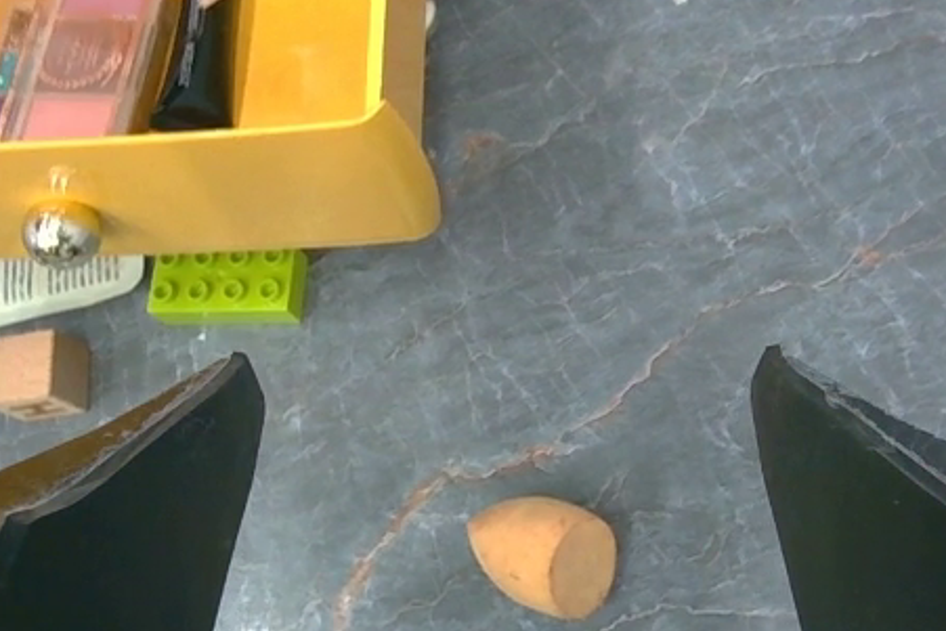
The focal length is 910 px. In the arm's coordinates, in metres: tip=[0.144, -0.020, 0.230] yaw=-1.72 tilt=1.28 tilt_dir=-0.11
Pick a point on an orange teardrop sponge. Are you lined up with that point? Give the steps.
Orange teardrop sponge: pixel (544, 556)
Spot straight below the gripper: (574, 521)
Offset right in the image ≈ -0.010 m
Offset up in the image ≈ -0.013 m
Image right, in the arm's axes = (cos(yaw), sin(yaw)) = (cos(-1.72), sin(-1.72)) = (-0.149, -0.989)
Image up, in the arm's axes = (-sin(yaw), cos(yaw)) = (0.989, -0.149)
Move = offset right × image right + offset up × image up = -0.010 × (-0.149, -0.989) + (-0.013) × (0.989, -0.149) = (-0.011, 0.012) m
New position = tip + move = (0.144, -0.020) + (-0.011, 0.012) = (0.133, -0.008) m
Distance to move = √((-0.011)² + 0.012²) = 0.016 m
Lined up (within 0.02 m)? 0.016 < 0.02, so yes
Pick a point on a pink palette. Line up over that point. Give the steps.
Pink palette: pixel (95, 30)
Spot straight below the gripper: (574, 521)
Offset right in the image ≈ -0.163 m
Offset up in the image ≈ 0.163 m
Image right, in the arm's axes = (cos(yaw), sin(yaw)) = (cos(-1.72), sin(-1.72)) = (-0.149, -0.989)
Image up, in the arm's axes = (-sin(yaw), cos(yaw)) = (0.989, -0.149)
Move = offset right × image right + offset up × image up = -0.163 × (-0.149, -0.989) + 0.163 × (0.989, -0.149) = (0.185, 0.137) m
New position = tip + move = (0.144, -0.020) + (0.185, 0.137) = (0.329, 0.117) m
Distance to move = √(0.185² + 0.137²) = 0.230 m
Lined up before moving (within 0.02 m)? 0.230 ≥ 0.02, so no
